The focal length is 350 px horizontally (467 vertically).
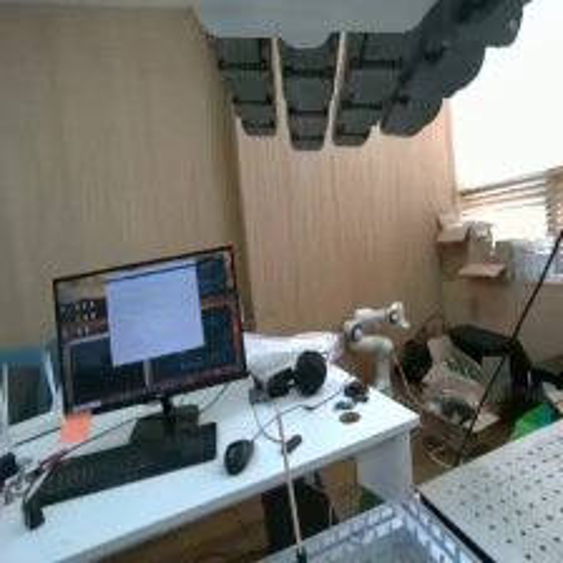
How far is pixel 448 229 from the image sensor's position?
3.29 metres

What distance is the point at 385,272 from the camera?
316.7 cm

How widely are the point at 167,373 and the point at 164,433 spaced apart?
0.13m

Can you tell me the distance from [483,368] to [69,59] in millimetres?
3319

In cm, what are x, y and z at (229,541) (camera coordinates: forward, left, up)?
(166.5, 26.7, -95.7)

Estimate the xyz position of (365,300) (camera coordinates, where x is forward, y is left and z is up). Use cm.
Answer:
(308.8, -72.3, -13.2)

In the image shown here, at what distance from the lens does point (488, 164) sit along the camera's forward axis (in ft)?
10.39

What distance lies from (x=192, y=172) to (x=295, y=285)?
108.2 cm

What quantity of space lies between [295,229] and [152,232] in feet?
3.71

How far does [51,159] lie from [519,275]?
3.60m

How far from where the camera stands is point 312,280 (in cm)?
290.6

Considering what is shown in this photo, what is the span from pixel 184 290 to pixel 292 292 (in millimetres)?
1800

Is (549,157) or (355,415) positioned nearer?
(355,415)

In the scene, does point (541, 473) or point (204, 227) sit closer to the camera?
point (541, 473)

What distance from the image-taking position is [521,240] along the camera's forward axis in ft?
8.93

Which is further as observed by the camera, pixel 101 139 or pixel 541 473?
pixel 101 139

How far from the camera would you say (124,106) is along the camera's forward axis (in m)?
2.61

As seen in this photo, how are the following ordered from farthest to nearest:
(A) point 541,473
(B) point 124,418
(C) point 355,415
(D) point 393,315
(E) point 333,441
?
(D) point 393,315 → (B) point 124,418 → (C) point 355,415 → (E) point 333,441 → (A) point 541,473

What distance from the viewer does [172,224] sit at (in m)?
2.71

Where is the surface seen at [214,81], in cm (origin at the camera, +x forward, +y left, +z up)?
(284.3, 58.1, 124.4)

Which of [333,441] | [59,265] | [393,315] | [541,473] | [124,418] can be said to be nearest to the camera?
[541,473]

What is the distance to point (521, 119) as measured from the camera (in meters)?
2.86

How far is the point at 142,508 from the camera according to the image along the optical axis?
0.73m
